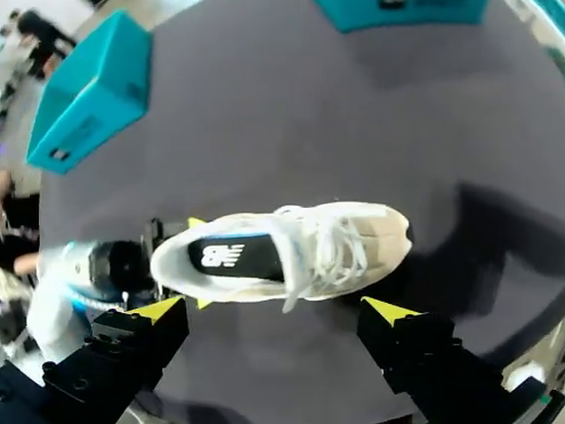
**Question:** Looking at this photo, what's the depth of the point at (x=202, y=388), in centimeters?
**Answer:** 31.5

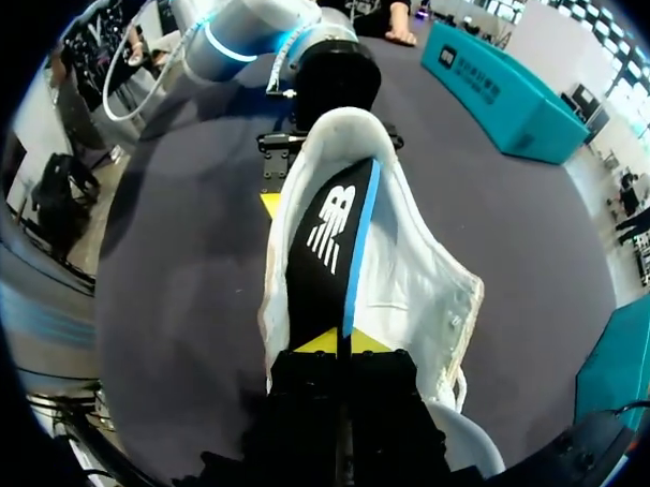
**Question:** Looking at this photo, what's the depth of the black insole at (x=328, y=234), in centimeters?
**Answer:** 11.3

